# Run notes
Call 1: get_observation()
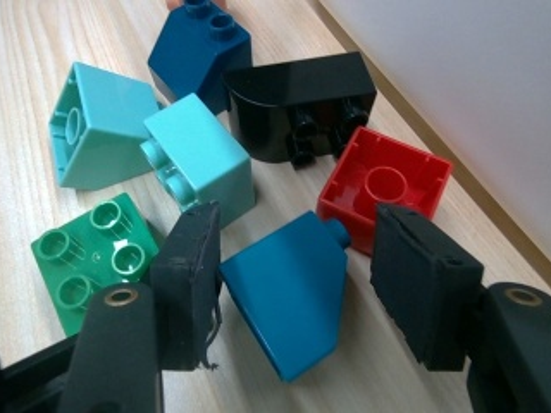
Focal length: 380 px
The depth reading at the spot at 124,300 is 2.6 inches.
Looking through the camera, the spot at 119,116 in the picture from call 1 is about 4.8 inches away.
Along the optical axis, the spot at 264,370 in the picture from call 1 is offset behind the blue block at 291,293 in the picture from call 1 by 0.8 inches.
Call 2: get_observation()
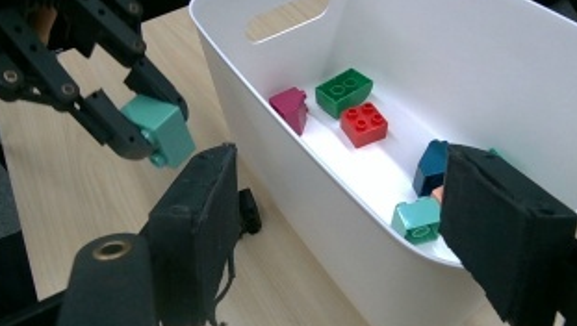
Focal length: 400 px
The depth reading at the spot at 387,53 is 14.7 inches.
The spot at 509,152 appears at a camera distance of 12.1 inches.
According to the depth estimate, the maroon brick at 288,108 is 14.2 inches from the camera.
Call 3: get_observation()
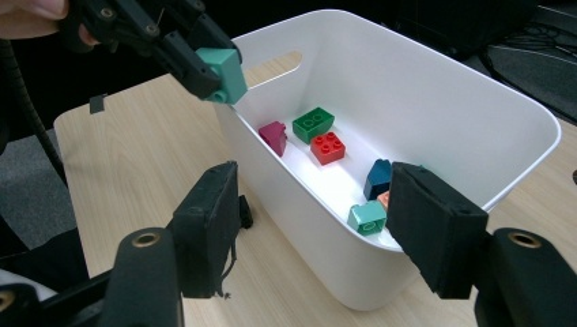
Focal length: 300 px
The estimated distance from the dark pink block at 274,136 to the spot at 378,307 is 8.4 inches.
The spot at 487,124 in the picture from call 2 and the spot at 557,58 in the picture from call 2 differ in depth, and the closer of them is the spot at 557,58 in the picture from call 2.
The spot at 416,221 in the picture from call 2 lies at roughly 11.1 inches from the camera.
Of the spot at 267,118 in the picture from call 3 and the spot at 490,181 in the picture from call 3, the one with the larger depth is the spot at 267,118 in the picture from call 3.
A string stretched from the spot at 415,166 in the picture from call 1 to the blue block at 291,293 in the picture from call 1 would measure 2.4 inches.
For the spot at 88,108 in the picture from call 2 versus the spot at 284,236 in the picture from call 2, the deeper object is the spot at 284,236 in the picture from call 2.
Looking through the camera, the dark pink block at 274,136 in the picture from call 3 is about 14.3 inches away.
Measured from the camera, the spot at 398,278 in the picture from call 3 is 7.3 inches away.
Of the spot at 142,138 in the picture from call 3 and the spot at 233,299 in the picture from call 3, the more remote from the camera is the spot at 142,138 in the picture from call 3.
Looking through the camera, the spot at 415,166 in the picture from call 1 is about 4.7 inches away.
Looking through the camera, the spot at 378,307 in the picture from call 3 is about 9.5 inches away.
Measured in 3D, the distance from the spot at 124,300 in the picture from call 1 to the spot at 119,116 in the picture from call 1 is 3.1 inches.
